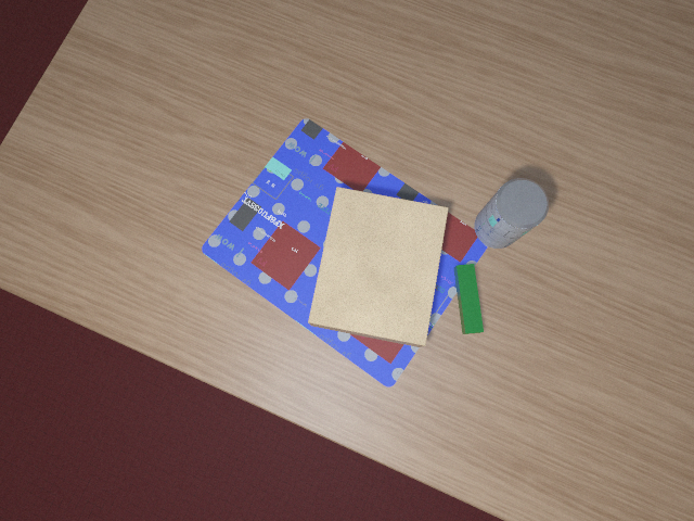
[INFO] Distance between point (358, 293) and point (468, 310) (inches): 6.4in
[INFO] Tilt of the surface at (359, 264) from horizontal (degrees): 0 deg
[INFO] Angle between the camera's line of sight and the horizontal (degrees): 79 deg
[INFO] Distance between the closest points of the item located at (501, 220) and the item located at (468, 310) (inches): 1.5in
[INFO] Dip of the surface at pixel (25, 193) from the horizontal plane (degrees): 0 deg
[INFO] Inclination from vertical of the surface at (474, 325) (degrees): 90 deg
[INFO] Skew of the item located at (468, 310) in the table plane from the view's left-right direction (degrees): 85 deg
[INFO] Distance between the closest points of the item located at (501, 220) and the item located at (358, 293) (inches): 1.9in
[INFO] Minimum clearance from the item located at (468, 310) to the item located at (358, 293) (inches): 1.2in
